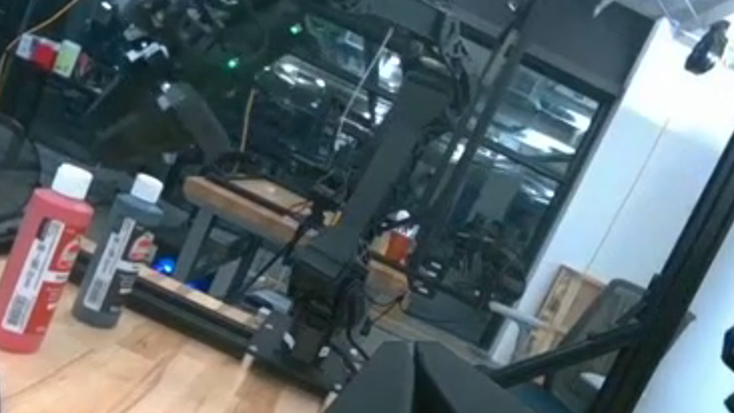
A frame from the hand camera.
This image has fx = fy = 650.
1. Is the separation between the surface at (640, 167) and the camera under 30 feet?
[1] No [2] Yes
2
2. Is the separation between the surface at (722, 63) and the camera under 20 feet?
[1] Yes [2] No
1
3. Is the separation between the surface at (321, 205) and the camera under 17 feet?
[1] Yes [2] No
1
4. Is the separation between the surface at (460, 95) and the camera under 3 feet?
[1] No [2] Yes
2
